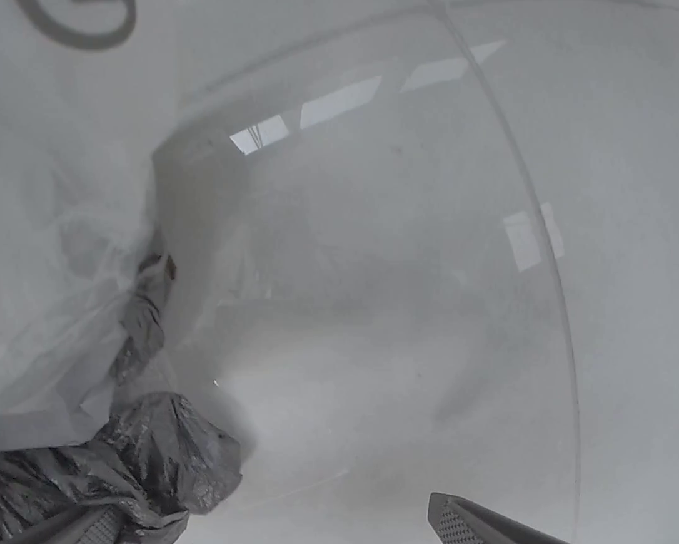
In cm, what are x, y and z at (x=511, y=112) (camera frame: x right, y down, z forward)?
(6.6, -6.2, 11.7)

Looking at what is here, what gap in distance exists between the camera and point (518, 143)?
11.8cm

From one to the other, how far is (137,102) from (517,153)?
138 mm

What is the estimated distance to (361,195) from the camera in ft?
0.364

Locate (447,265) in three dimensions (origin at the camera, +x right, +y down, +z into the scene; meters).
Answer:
(0.038, -0.003, 0.116)

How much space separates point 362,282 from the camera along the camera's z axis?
0.113 m

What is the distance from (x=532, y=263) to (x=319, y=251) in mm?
82

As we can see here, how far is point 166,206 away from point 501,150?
12.2 centimetres

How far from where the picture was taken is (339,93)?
109 mm

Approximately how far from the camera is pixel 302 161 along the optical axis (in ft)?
0.355

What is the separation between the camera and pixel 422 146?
0.113 m

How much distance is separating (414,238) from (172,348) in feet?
0.310

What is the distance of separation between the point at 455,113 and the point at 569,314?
3.56 inches

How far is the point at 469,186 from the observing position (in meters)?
0.116

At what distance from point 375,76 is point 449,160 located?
3.8cm

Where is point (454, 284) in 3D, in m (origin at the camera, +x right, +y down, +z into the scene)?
(0.041, 0.004, 0.117)

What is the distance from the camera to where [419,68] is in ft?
0.367

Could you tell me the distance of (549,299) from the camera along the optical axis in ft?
0.403
